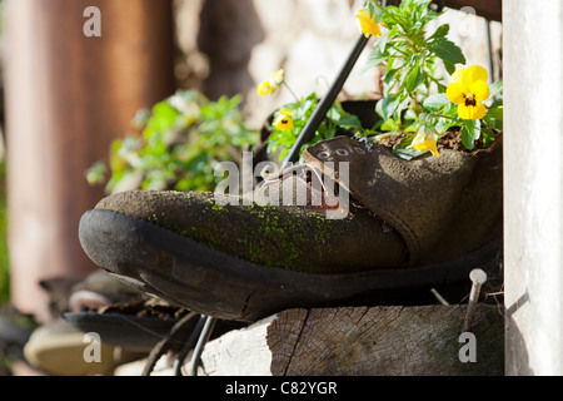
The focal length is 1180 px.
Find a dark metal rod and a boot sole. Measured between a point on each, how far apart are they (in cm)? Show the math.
Dark metal rod: at (325, 102), depth ≈ 83.3 cm
Boot sole: at (248, 281), depth ≈ 70.9 cm
Offset in the image plane ≈ 12.8 cm
Depth offset = 83.3 − 70.9 = 12.4 cm
Straight-line distance = √(offset in the image plane² + depth offset²) = √(12.8² + 12.4²) = 17.8 cm
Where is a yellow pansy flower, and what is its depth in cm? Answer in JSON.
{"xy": [469, 92], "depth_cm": 74.3}
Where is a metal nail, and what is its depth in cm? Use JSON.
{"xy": [473, 297], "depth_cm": 72.1}
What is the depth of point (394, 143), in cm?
80.9
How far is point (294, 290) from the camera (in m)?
0.733
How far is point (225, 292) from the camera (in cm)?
70.5
